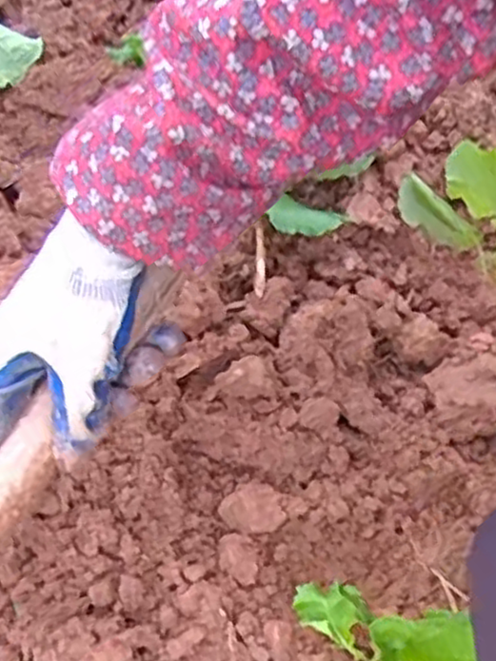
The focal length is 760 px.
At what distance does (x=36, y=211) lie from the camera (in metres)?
0.715

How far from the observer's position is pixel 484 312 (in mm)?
642

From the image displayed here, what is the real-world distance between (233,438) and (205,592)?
0.378 ft

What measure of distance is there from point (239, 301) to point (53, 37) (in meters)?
0.388

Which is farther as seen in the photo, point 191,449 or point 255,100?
point 191,449

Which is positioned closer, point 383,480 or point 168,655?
point 168,655

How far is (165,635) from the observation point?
482 millimetres

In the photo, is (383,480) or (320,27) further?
(383,480)

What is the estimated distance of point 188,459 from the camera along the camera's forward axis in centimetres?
55.7

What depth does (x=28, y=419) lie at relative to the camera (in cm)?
37.6

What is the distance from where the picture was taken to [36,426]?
37.8 centimetres

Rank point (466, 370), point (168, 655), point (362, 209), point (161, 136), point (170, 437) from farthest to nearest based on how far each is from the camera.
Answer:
point (362, 209) > point (466, 370) > point (170, 437) > point (168, 655) > point (161, 136)

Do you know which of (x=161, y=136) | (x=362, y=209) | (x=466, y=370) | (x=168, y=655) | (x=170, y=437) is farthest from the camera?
(x=362, y=209)

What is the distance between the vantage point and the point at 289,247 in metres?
0.636

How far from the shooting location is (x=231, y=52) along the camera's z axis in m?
0.322

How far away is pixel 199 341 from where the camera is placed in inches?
22.28

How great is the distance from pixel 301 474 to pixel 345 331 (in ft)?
0.370

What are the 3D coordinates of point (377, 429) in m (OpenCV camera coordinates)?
(0.095, 0.074, 0.563)

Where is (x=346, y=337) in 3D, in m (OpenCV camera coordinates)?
(0.074, 0.006, 0.580)

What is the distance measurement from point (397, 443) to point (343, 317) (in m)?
0.103

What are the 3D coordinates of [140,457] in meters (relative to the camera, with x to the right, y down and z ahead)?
(-0.075, 0.089, 0.520)

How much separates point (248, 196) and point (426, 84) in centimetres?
9.1

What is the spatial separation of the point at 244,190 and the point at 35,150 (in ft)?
1.575
